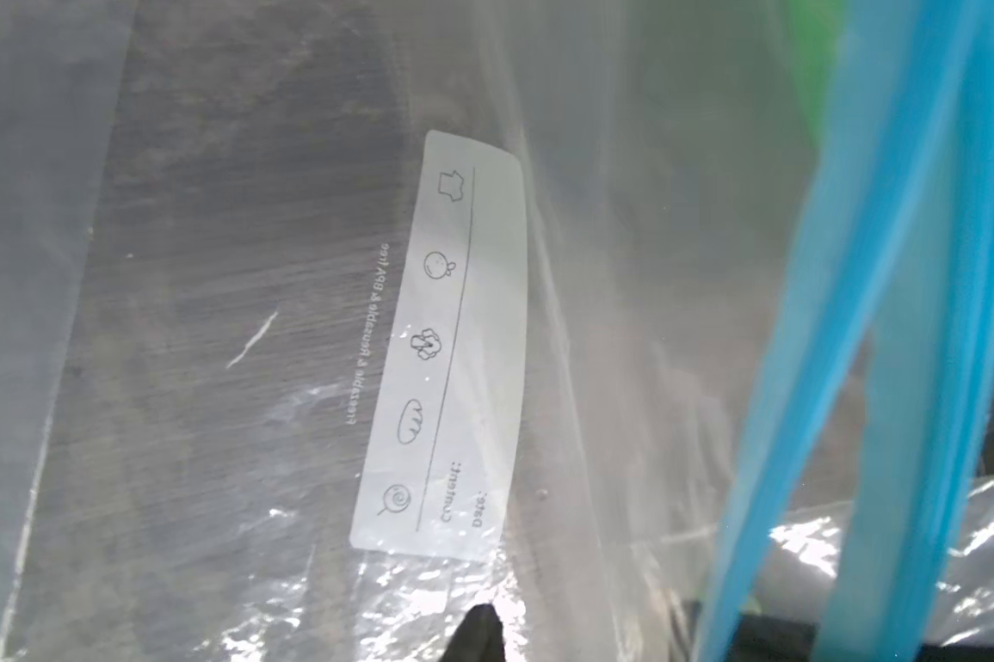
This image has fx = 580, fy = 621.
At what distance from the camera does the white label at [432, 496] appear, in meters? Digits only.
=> 0.20
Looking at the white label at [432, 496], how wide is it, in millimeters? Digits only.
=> 47
